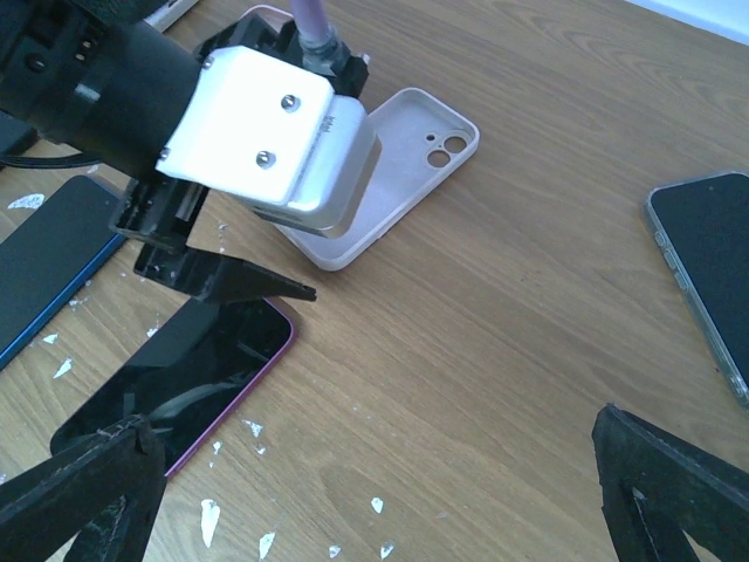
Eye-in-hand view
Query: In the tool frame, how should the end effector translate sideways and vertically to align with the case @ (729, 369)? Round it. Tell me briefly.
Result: Move 0.19 meters right and 0.08 meters down.
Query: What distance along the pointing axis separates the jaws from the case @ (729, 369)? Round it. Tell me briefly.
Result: 0.13 meters in the pointing direction.
